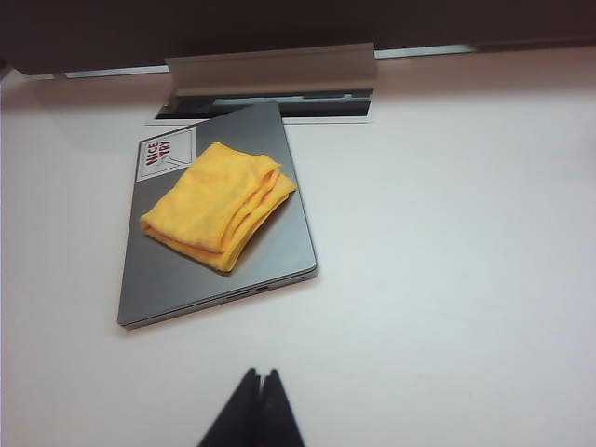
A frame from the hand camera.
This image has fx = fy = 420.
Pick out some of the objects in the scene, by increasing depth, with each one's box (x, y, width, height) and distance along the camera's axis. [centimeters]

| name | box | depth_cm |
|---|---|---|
| gray laptop | [117, 102, 201, 227] | 48.4 |
| yellow cloth | [141, 142, 155, 129] | 51.3 |

